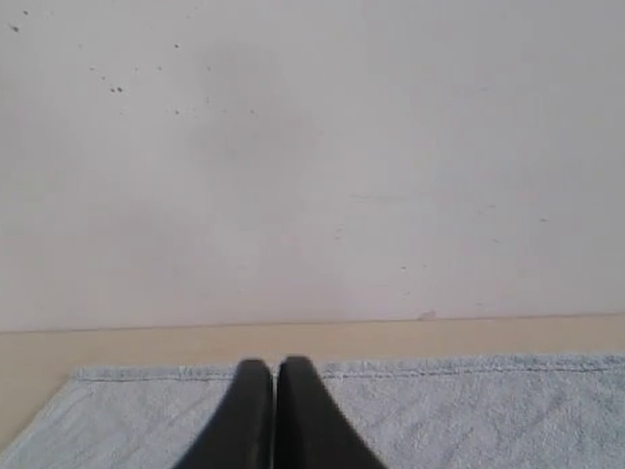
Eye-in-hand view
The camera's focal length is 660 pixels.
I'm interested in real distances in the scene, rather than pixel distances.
> Let me check the distance from point x=106, y=190 to point x=62, y=159. Roughly is fine. Write numbers in words.
Six centimetres.
> Let me check the distance from point x=363, y=109 to point x=507, y=18. Roughly is fine. Write numbers in words.
Fourteen centimetres.
> Let me check the distance from point x=547, y=430 to point x=459, y=387. Roughly is fine. Write numbers in words.
Nine centimetres.
> which is nearer, point x=62, y=159 or point x=459, y=387
Point x=459, y=387.
> How far into the scene is point x=613, y=43, counting from the camera? Roughly is fine. Write numbers in words.
Fifty-three centimetres.
> Point x=363, y=109 — depth? Roughly is fine. Write numbers in words.
Sixty-two centimetres.
